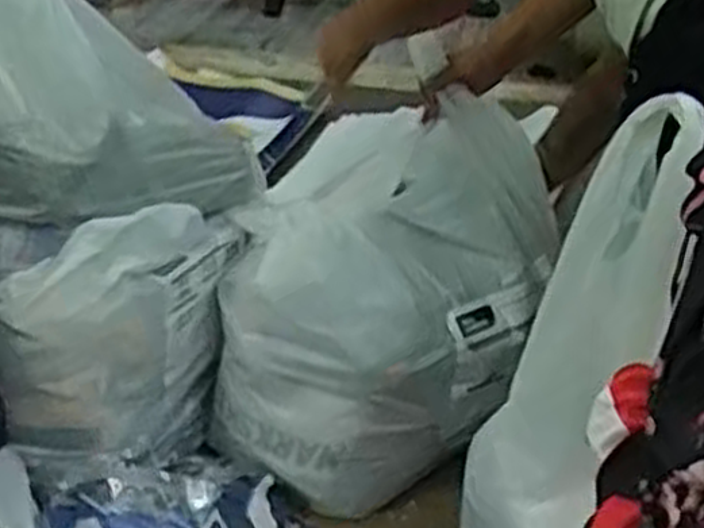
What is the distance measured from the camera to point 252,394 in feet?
4.442

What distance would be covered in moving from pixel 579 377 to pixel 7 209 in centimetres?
66.7

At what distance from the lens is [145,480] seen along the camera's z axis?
4.015 ft

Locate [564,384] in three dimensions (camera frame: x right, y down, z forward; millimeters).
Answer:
(217, 123, 1080)

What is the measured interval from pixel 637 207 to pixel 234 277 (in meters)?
0.588

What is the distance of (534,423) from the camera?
1.096 m

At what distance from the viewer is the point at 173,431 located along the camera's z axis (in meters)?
1.377

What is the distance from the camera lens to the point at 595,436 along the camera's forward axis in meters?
0.837

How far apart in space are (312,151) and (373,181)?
0.909 metres

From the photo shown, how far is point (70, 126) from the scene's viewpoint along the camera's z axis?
3.878 ft

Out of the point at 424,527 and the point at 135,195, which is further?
the point at 424,527

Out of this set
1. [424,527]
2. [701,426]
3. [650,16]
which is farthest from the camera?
[424,527]

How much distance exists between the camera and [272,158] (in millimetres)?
2292

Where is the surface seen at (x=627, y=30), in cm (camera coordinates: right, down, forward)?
(28.2, -23.9, 108.8)

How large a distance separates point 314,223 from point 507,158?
0.888 ft

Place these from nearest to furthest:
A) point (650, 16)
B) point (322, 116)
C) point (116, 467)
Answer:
point (650, 16) → point (116, 467) → point (322, 116)

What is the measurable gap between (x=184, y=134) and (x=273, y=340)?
278 millimetres

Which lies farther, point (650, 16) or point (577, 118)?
point (577, 118)

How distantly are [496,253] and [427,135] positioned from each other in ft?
0.623

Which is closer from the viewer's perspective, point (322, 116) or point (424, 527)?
point (424, 527)

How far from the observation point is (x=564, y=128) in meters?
1.475

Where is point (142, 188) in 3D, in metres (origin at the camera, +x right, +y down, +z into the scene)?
(-0.249, -0.090, 1.274)

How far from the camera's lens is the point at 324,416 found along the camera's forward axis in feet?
4.372
